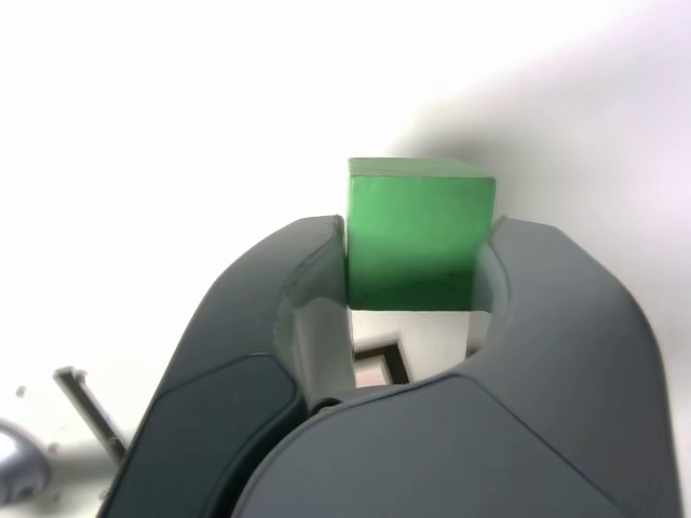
How far does the camera sit from the point at (164, 206), in inches? Tell me briefly. Roughly 11.2 in.
From the camera's point of view, which is nearer: the point at (522, 146) or the point at (28, 235)? Tell me briefly. Closer: the point at (522, 146)
How far is the point at (572, 58) from the point at (522, 146), in inches? Answer in a sentence. It comes to 2.0 in.
